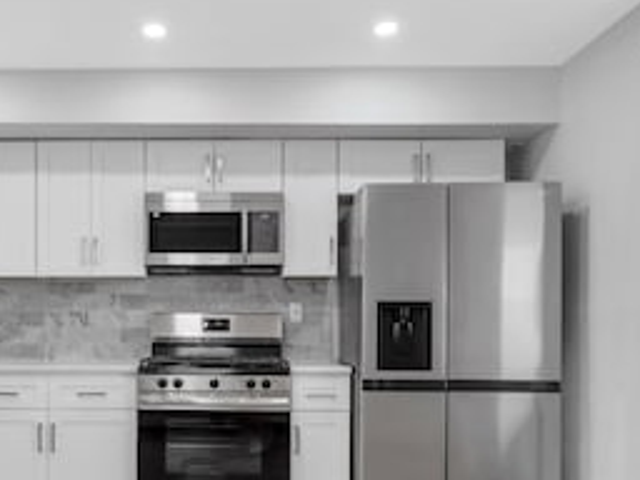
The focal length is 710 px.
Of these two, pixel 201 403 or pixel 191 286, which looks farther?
pixel 191 286

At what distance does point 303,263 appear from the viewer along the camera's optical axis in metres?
4.03

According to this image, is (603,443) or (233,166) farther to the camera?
(233,166)

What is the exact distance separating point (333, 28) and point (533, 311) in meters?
1.64

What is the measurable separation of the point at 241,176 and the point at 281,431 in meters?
1.43

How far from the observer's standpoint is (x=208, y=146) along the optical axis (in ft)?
13.2

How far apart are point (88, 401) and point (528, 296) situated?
89.9 inches

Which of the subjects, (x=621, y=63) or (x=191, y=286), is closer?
(x=621, y=63)

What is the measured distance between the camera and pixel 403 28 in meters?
3.42

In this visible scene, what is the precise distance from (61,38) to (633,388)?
2.97 meters

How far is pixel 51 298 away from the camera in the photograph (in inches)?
163

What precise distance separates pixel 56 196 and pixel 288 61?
1476mm

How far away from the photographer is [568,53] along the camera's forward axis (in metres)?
3.86

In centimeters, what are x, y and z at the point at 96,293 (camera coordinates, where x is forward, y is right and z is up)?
(416, -137, -33)

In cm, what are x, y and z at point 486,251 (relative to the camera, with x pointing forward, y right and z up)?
(364, 78, -7)

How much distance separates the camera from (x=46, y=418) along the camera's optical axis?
3.52 meters

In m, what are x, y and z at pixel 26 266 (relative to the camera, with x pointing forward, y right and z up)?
(3.83, -1.67, -0.15)

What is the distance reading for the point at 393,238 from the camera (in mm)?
3619

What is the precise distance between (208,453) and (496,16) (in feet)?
8.01

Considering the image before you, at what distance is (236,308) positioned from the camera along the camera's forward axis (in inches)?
166

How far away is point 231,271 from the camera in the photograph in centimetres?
401
